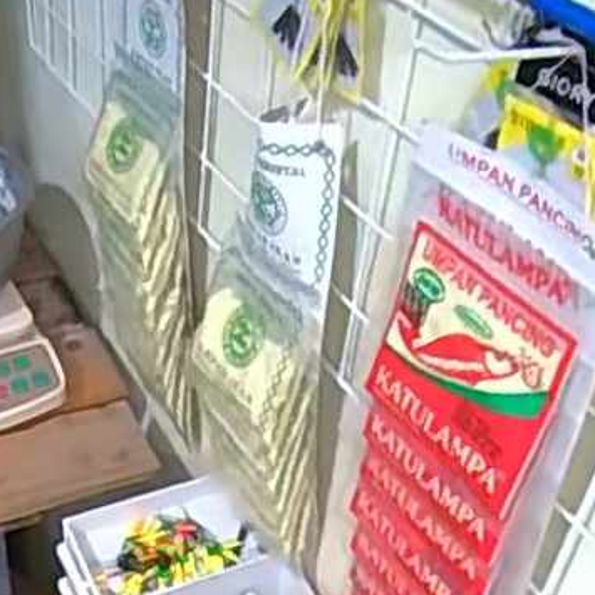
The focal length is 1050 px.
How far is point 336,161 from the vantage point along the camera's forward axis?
54.7 cm

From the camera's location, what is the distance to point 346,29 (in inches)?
19.96

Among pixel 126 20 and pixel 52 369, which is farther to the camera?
pixel 52 369

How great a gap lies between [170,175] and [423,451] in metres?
0.274

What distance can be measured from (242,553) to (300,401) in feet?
0.646

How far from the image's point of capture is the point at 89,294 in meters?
1.077

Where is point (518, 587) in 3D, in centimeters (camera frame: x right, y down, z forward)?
(10.7, 14.0, 51.4)

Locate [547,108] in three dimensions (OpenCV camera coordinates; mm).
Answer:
(94, -72, 409)

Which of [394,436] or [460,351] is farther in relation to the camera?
[394,436]

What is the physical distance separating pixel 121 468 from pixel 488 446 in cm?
43.0

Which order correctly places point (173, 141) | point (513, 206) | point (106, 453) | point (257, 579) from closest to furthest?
1. point (513, 206)
2. point (173, 141)
3. point (257, 579)
4. point (106, 453)

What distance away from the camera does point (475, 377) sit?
0.470 meters

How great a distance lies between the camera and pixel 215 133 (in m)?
0.672

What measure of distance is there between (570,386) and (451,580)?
0.147 meters

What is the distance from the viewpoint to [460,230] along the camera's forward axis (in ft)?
1.513

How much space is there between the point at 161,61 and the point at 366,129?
169 mm

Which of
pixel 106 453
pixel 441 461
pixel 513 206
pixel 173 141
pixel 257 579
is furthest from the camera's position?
pixel 106 453

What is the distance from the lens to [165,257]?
0.725 metres

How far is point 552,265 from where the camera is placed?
426 mm

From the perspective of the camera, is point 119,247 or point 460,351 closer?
point 460,351

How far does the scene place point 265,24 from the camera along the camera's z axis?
0.553 meters

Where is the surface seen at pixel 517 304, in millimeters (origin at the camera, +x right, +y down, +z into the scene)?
(91, 3, 445)

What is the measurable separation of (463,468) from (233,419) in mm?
206
